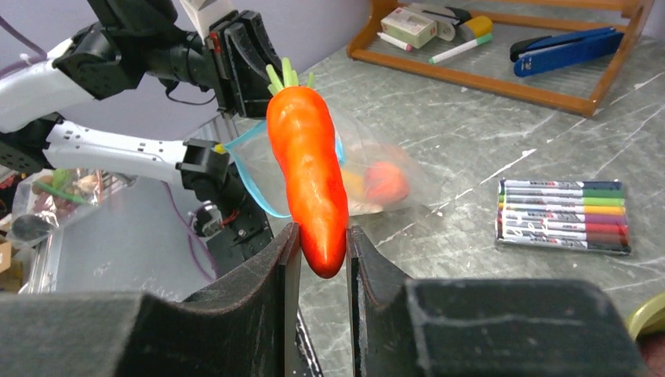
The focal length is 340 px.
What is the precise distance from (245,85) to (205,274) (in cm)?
38.1

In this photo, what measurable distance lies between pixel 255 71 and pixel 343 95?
15.84 inches

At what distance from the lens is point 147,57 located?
0.38m

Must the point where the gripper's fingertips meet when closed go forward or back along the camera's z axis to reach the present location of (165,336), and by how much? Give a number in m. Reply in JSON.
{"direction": "back", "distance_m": 0.108}

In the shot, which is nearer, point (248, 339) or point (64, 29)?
point (248, 339)

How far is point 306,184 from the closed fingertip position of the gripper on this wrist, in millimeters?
22

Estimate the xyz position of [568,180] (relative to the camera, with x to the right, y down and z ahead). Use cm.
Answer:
(32.1, -0.9, 47.0)

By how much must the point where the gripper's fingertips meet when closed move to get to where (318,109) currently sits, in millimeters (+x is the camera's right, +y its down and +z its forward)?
(-5, -62, 43)

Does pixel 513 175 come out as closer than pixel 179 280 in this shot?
Yes

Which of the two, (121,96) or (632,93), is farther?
(121,96)

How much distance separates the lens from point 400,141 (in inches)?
24.05

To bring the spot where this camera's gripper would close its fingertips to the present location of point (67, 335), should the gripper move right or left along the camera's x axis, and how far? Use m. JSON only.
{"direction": "left", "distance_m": 0.019}

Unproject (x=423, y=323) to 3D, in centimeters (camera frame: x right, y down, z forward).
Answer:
(0.8, 1.4, 3.4)

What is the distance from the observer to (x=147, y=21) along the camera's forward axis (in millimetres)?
336

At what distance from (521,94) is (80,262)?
951 mm

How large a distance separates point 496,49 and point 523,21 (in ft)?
0.23

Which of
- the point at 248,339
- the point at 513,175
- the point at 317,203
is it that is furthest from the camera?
the point at 513,175

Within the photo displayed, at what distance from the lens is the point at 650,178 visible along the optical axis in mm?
434

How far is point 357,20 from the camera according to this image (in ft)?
2.67

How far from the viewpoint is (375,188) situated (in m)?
0.47

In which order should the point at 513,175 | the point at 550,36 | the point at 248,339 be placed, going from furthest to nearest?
the point at 550,36 > the point at 513,175 > the point at 248,339

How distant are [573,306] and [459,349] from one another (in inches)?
0.48

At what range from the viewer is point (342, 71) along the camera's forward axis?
0.78 metres

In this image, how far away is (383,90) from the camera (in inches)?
27.39

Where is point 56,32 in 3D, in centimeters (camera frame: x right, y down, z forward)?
(-49.8, -27.2, 59.5)

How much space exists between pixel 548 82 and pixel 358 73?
37.0 centimetres

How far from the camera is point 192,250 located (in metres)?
0.64
